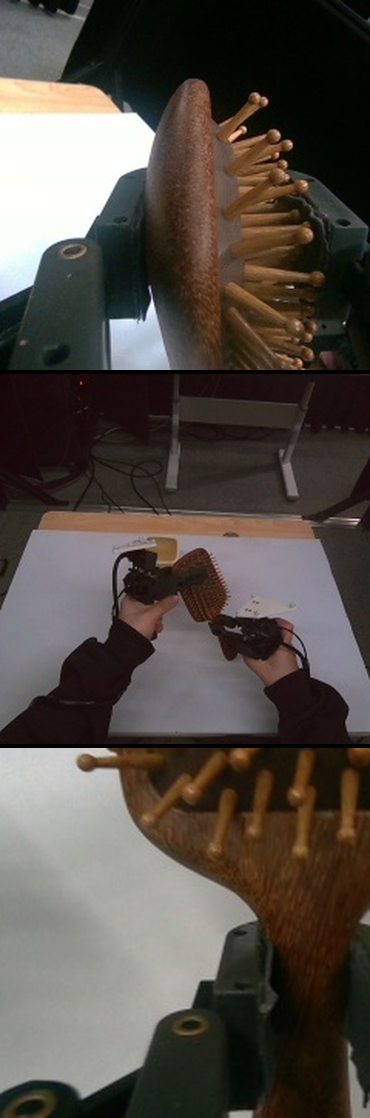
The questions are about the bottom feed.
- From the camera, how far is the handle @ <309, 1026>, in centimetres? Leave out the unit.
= 8.0
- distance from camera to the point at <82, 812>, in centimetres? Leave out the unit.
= 33.8
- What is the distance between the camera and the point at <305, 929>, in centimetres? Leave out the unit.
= 7.7
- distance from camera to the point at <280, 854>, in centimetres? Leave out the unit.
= 7.3
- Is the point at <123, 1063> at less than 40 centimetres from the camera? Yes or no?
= Yes.
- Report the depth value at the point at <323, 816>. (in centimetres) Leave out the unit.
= 6.9
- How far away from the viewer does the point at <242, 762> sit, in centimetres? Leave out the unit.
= 6.8
